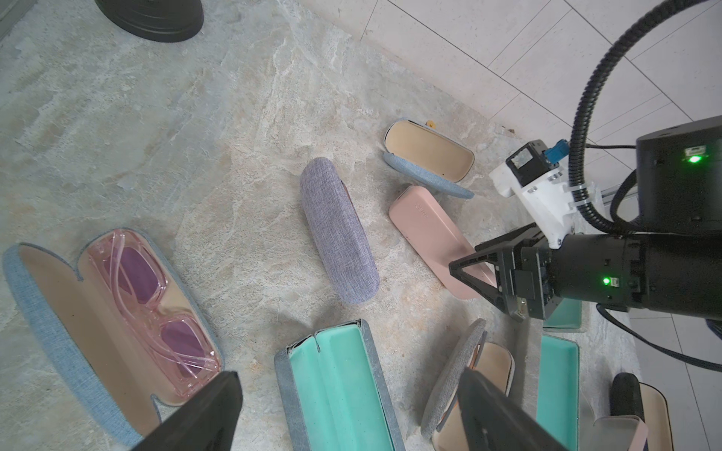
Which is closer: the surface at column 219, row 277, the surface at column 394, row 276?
Of the surface at column 219, row 277 and the surface at column 394, row 276, the lower depth value goes to the surface at column 219, row 277.
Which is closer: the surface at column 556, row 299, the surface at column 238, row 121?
Of the surface at column 556, row 299 and the surface at column 238, row 121, the lower depth value goes to the surface at column 556, row 299.
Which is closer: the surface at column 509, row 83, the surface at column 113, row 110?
Of the surface at column 509, row 83 and the surface at column 113, row 110, the lower depth value goes to the surface at column 113, row 110.
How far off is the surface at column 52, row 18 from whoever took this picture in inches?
In this image, the depth of the surface at column 52, row 18 is roughly 10.7 in.
